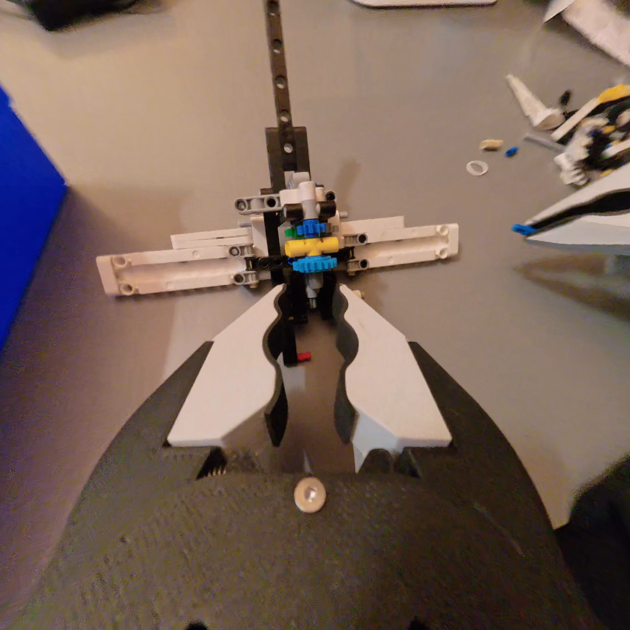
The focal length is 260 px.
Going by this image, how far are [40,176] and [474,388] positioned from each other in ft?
0.991

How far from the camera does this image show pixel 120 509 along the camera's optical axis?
0.051 meters

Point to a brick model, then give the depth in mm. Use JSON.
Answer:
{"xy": [306, 245], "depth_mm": 130}

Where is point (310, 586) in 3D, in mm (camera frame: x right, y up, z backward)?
(-1, -41, -40)

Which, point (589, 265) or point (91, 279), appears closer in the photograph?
point (91, 279)

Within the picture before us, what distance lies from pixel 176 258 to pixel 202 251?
0.017 meters

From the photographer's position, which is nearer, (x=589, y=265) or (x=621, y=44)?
(x=589, y=265)

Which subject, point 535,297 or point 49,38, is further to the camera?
point 49,38

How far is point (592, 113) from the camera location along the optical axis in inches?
11.13

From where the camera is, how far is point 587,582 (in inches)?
5.07

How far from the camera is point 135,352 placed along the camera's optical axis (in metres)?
0.153

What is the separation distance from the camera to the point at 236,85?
9.65 inches

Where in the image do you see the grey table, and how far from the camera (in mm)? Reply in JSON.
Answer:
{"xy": [102, 119], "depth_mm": 212}

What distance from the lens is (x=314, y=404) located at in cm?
15.5

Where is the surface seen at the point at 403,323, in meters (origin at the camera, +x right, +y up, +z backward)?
(0.060, -0.006, -0.180)

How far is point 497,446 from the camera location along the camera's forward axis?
0.063m

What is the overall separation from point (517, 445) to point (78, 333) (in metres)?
0.268

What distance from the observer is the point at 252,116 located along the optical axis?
0.234 m

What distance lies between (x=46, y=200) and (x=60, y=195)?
1.4 cm
